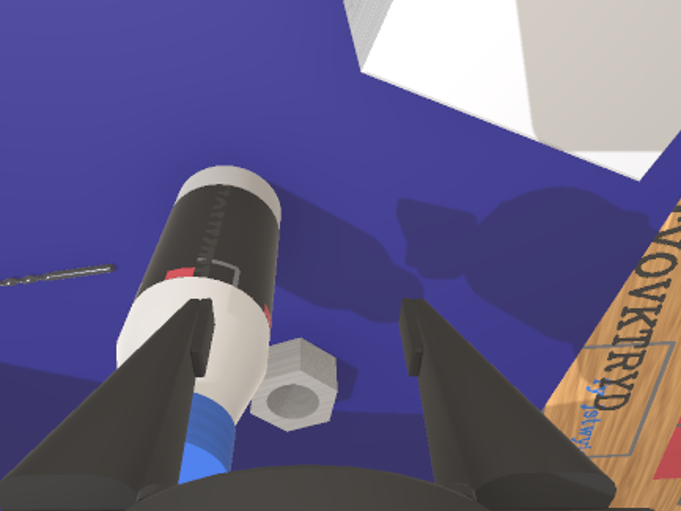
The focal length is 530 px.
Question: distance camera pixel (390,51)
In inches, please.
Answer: 4.2 inches.

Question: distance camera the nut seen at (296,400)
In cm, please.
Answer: 27.5 centimetres.

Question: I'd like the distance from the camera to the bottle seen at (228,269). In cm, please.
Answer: 15.7 centimetres.

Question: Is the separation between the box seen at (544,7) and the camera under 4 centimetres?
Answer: No.

